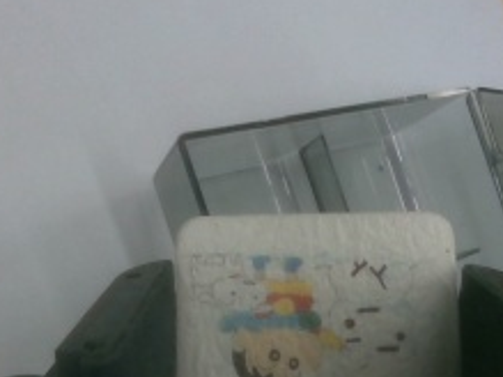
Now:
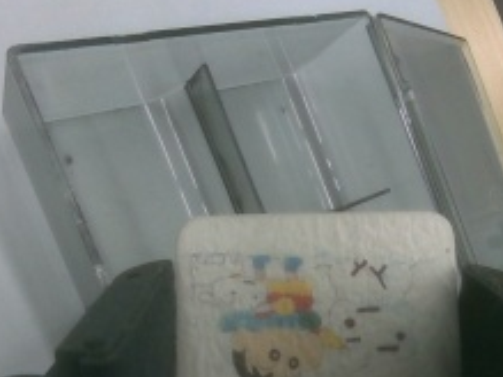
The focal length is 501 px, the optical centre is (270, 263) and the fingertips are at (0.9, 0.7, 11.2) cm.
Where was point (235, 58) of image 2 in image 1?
[347, 128]
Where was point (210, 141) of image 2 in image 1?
[316, 194]
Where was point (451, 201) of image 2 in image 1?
out of view
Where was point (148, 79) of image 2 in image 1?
[269, 147]
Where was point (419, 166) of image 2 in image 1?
out of view
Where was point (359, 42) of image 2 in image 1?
[458, 112]
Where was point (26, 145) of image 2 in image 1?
[171, 203]
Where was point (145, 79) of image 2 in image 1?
[267, 147]
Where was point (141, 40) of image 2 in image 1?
[278, 124]
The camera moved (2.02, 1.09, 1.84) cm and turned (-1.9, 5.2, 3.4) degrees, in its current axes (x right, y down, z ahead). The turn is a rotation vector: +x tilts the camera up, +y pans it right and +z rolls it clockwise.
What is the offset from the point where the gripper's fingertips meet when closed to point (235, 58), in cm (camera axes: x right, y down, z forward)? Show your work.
In image 1: (347, 128)
Lens distortion: small
Corrected for the turn = (347, 128) rotated by (1.9, -5.2, -3.4) degrees = (293, 108)
Shift in x = 293 - 235 = 58 px
Pixels from centre = 293 - 270 = 23 px
Depth = (focal length * move right - pixels from centre * move ahead) / shift = (501 * 2.02 - 23 * 1.84) / 58 = (1012.02 - 42.32) / 58 = 969.7 / 58 = 16.7 cm
Right of the camera = (x - centre x) * depth / focal length = (235 - 270) * 16.7 / 501 = -1.2 cm
Down from the camera = (y - centre y) * depth / focal length = (58 - 263) * 16.7 / 501 = -6.8 cm
Offset = (right, down, depth) - fingertips = (-1.2, -6.8, 16.7) - (0.9, 0.7, 11.2) = (-2.1, -7.5, 5.5) cm
Would closing now pinch that exact spot? no
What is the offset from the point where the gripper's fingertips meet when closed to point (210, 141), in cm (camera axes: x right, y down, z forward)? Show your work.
In image 1: (316, 194)
Lens distortion: small
Corrected for the turn = (316, 194) rotated by (1.9, -5.2, -3.4) degrees = (266, 176)
Shift in x = 266 - 210 = 56 px
Pixels from centre = 266 - 270 = -4 px
Depth = (focal length * move right - pixels from centre * move ahead) / shift = (501 * 2.02 - (-4) * 1.84) / 56 = (1012.02 - (-7.36)) / 56 = 1019.38 / 56 = 18.2 cm
Right of the camera = (x - centre x) * depth / focal length = (210 - 270) * 18.2 / 501 = -2.2 cm
Down from the camera = (y - centre y) * depth / focal length = (141 - 263) * 18.2 / 501 = -4.4 cm
Offset = (right, down, depth) - fingertips = (-2.2, -4.4, 18.2) - (0.9, 0.7, 11.2) = (-3.1, -5.1, 7.0) cm
Would closing now pinch that exact spot? no
